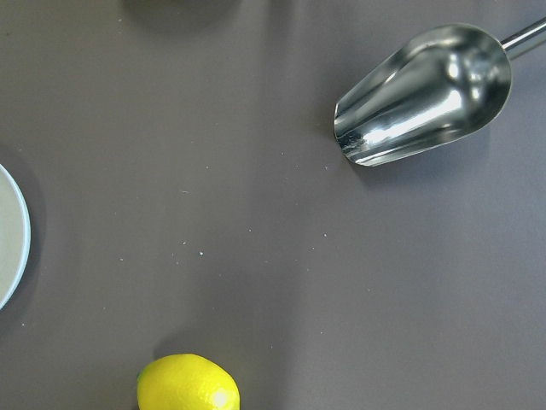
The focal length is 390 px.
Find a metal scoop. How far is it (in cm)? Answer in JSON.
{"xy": [422, 96], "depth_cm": 34.3}
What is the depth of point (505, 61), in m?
0.323
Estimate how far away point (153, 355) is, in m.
0.373
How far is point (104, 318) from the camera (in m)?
0.383
